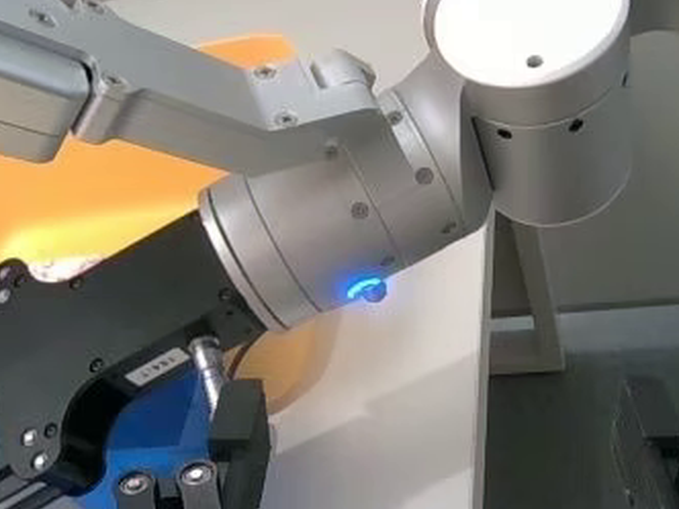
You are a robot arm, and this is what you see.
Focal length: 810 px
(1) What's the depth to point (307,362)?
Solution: ~46.8 centimetres
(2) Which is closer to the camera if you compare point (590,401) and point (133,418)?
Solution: point (133,418)
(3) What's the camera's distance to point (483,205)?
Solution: ~26.3 centimetres
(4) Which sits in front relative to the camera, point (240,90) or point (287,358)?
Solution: point (240,90)
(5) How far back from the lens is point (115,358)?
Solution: ~25.5 centimetres
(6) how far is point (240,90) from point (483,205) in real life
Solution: ~8.8 centimetres
